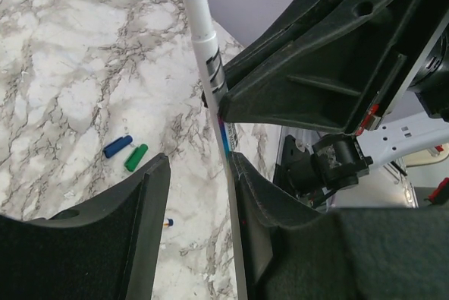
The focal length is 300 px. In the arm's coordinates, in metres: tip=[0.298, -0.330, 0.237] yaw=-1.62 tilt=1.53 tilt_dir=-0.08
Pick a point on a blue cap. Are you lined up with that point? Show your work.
Blue cap: at (122, 142)
Spot straight below the gripper: (72, 249)
Error right in the picture ≈ 0.024 m
Error up in the picture ≈ 0.126 m
Picture right, in the arm's axes = (cos(yaw), sin(yaw)) = (cos(-1.62), sin(-1.62)) = (-0.049, -0.999)
Picture up, in the arm's axes = (-sin(yaw), cos(yaw)) = (0.999, -0.049)
Move = error right × picture right + error up × picture up = 0.024 × (-0.049, -0.999) + 0.126 × (0.999, -0.049) = (0.125, -0.030) m
Goal = tip + move = (0.298, -0.330) + (0.125, -0.030) = (0.423, -0.360) m
Length of the move = √(0.125² + (-0.030)²) = 0.129 m
Lined up (within 0.02 m)? 0.129 ≥ 0.02, so no
